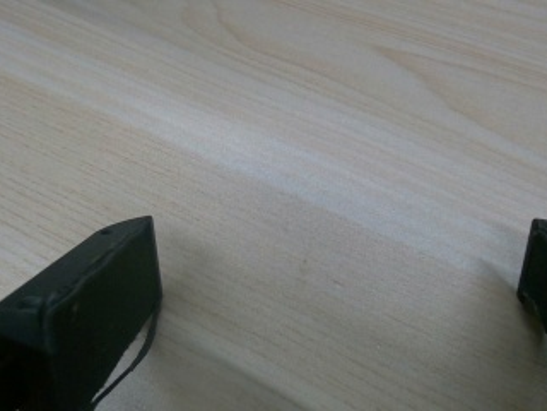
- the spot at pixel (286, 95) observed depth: 13 cm
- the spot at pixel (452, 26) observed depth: 14 cm
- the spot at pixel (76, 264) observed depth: 6 cm
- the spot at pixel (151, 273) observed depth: 8 cm
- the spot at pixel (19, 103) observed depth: 14 cm
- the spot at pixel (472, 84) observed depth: 12 cm
